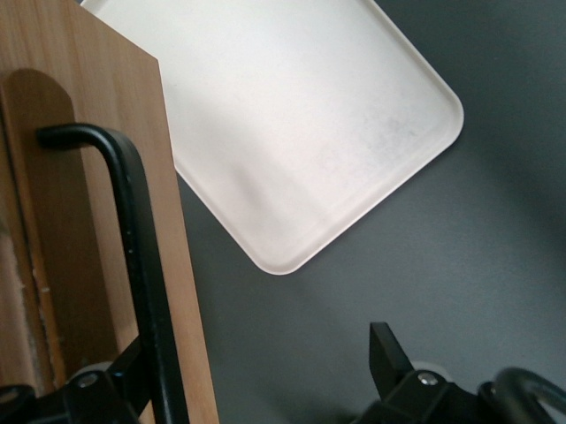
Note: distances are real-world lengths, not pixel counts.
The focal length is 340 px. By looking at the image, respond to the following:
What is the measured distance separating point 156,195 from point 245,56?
0.759ft

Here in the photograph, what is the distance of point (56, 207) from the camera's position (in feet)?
0.425

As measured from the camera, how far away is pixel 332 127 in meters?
0.361

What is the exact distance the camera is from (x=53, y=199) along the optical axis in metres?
0.129

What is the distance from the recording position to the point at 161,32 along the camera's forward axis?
1.235 feet

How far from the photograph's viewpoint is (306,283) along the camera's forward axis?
38.7 cm

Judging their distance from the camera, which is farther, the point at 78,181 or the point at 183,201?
the point at 183,201

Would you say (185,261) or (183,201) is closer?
(185,261)

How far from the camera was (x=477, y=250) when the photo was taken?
0.353 m

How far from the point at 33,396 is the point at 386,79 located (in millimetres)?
358

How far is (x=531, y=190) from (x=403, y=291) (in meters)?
0.163

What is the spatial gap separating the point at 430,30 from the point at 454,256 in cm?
23.1

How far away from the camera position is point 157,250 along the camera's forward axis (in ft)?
0.404

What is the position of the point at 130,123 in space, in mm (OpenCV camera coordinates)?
(-87, -49, 188)

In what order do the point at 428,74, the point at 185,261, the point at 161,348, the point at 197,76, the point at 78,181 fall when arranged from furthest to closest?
the point at 197,76 > the point at 428,74 > the point at 185,261 > the point at 78,181 > the point at 161,348

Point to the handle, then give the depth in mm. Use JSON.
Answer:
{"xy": [132, 238], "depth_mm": 115}

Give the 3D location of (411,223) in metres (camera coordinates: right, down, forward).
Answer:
(0.132, 0.012, 0.361)

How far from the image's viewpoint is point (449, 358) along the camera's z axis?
37.1cm
